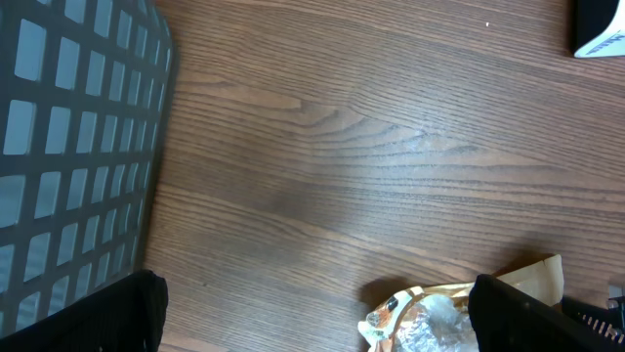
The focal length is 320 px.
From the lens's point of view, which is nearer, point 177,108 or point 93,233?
point 93,233

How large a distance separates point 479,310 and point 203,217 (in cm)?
30.2

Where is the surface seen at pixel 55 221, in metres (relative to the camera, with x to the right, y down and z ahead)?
(-0.154, 0.026, 0.186)

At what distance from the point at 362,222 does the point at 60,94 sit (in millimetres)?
268

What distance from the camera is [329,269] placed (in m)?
0.34

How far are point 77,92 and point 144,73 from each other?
8.3cm

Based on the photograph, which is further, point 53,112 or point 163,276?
point 163,276

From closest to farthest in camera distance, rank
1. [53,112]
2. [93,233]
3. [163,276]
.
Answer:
[53,112] → [93,233] → [163,276]

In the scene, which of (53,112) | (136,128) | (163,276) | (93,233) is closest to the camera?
(53,112)

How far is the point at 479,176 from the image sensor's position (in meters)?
0.33

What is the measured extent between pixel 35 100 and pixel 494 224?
381 millimetres

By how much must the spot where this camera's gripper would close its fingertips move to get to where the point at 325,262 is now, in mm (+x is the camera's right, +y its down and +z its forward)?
(14, 58, 245)

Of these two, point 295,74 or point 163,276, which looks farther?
point 163,276

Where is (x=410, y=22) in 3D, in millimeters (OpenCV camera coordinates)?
(98, -156, 319)

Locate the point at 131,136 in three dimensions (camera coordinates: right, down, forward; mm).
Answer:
(-149, -33, 258)

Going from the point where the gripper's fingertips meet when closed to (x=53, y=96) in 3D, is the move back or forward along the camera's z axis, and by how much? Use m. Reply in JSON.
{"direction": "forward", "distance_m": 0.073}

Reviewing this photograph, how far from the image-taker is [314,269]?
34.1cm

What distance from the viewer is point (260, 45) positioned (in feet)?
1.07

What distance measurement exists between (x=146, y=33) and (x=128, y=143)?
9.0 centimetres

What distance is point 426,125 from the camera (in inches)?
12.80

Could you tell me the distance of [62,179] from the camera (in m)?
0.19

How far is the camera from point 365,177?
1.088 ft

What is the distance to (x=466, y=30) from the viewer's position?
0.32m

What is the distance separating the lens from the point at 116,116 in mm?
231

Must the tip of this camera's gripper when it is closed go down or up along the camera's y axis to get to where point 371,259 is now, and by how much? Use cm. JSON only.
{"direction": "down", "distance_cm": 5.4}

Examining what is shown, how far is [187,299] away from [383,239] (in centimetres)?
22.5

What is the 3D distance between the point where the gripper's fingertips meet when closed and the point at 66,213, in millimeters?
183
